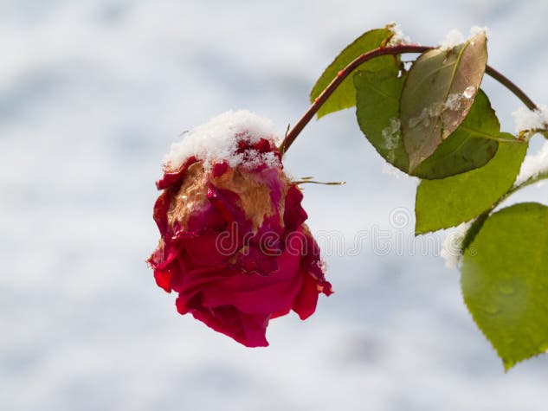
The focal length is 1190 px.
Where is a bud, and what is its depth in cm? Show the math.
Pixel: (235, 230)
Edges: (210, 121), (261, 344)
Size in the image = sqrt((261 - 210)**2 + (344 - 121)**2) = 229 px
True size ~ 5.4 cm
Distance = focal length * true size / size in the image = 1190 * 5.4 / 229 = 28.1 cm
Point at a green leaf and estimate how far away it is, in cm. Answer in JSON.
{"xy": [532, 278], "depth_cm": 33.8}
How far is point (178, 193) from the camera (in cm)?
28.4
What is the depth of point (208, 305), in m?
0.284
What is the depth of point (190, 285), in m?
0.282
